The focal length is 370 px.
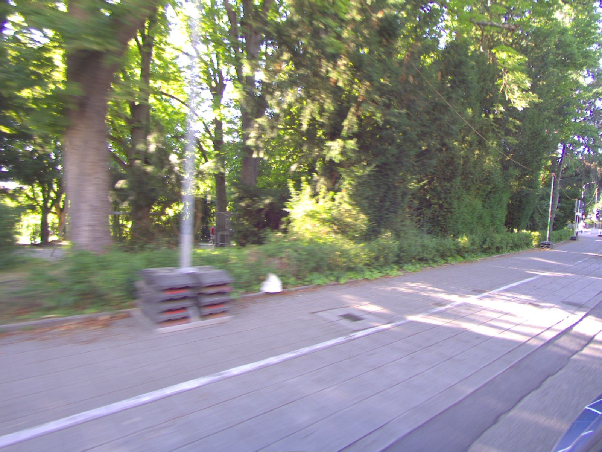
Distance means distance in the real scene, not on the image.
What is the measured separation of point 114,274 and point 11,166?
724 cm

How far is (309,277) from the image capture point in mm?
6921

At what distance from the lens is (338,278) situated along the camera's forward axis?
722 cm

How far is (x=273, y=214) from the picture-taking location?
12855 mm

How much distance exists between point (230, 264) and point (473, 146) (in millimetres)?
10680

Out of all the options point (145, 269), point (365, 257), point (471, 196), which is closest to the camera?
point (145, 269)

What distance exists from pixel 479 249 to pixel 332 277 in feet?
26.2

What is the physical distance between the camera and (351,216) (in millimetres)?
8570

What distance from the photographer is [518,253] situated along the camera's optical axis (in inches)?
541

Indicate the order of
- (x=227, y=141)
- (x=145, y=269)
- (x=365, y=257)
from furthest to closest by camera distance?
(x=227, y=141) → (x=365, y=257) → (x=145, y=269)

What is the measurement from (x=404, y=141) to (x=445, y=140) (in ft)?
8.54

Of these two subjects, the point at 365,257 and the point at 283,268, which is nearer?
the point at 283,268

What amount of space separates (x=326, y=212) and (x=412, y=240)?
3.03 metres

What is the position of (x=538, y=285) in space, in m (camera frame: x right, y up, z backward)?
(4.90, -1.19, -7.78)

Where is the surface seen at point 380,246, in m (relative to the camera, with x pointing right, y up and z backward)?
(1.77, -0.45, -8.35)

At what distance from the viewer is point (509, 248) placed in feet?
48.8

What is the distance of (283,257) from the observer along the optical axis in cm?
711

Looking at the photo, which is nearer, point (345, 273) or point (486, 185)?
point (345, 273)

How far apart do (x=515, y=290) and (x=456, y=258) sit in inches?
145

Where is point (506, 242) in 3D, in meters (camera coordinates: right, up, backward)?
(7.63, -0.60, -13.95)

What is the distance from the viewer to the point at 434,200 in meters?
12.1

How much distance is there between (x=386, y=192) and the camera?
29.9 feet

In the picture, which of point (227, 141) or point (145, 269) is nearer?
point (145, 269)
